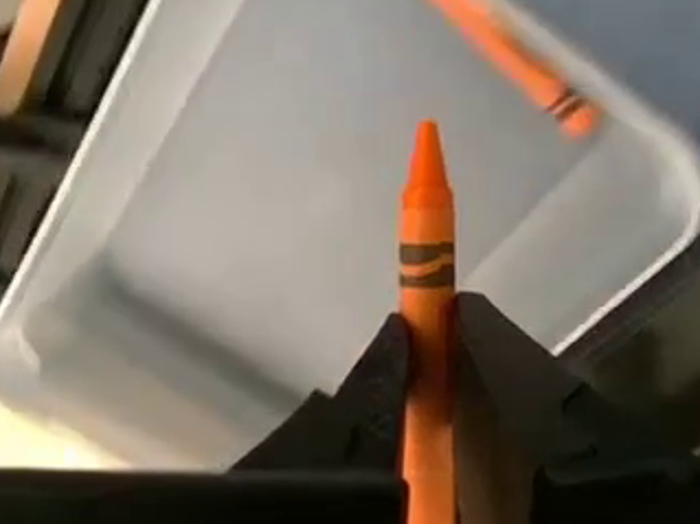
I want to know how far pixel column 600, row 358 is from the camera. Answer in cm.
24.9cm

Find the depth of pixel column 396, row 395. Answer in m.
0.074m

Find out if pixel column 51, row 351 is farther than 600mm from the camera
No

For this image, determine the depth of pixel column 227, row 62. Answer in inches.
8.6in

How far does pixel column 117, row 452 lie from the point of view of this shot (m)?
0.232m

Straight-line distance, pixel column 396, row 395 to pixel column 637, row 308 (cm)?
17.5cm

